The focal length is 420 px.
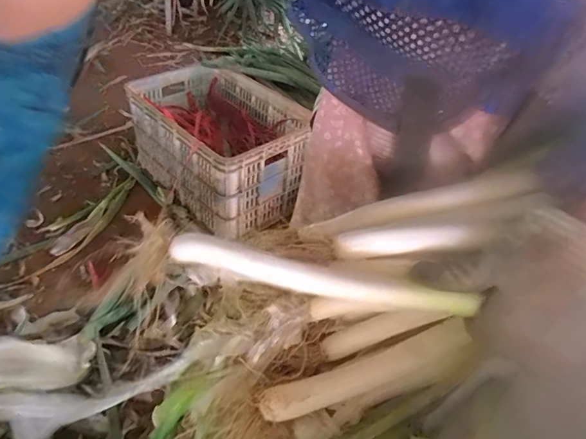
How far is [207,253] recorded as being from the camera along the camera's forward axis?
0.340 m

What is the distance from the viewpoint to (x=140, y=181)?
130.0 cm

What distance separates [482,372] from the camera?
402 mm

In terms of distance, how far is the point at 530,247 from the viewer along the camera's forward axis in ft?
1.024

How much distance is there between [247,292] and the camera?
1.298ft

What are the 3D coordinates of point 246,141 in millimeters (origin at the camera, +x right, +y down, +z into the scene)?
(-148, -245, 1299)

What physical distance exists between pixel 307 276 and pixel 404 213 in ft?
0.357

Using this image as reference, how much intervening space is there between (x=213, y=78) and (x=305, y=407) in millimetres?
1236

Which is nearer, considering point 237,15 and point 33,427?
point 33,427

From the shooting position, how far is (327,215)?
1.725ft

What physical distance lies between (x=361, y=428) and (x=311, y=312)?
0.116 m

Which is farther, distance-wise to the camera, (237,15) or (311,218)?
(237,15)

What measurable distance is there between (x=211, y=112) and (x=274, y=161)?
374mm

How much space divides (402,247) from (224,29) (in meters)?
2.078

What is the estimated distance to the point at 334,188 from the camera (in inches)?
20.23

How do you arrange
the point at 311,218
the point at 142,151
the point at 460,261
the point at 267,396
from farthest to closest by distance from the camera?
the point at 142,151, the point at 311,218, the point at 267,396, the point at 460,261

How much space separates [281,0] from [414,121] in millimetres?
2050

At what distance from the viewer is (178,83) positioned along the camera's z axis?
136.3 centimetres

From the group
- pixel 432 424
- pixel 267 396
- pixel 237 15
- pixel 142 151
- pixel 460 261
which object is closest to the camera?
pixel 460 261

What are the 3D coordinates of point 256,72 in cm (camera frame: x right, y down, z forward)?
(-12.6, -50.4, 140.4)

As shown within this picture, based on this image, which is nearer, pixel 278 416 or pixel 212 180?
pixel 278 416

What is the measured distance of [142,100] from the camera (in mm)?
1293

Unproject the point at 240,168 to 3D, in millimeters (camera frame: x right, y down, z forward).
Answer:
(-130, -126, 1010)
